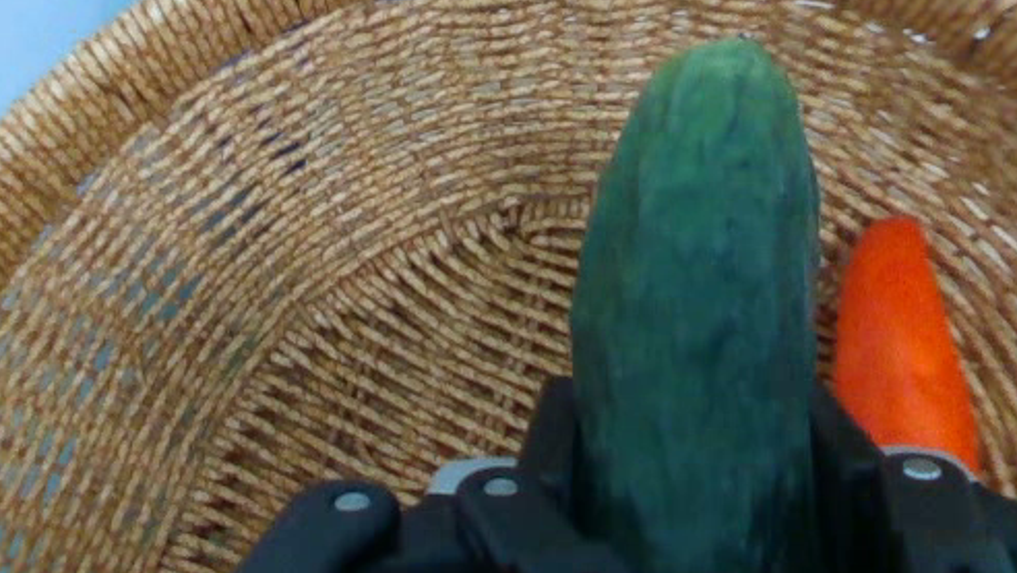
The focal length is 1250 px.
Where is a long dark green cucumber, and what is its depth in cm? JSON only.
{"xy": [701, 363], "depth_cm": 15.5}
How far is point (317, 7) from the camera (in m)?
0.263
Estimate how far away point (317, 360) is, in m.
0.301
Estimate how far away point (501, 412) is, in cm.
29.3
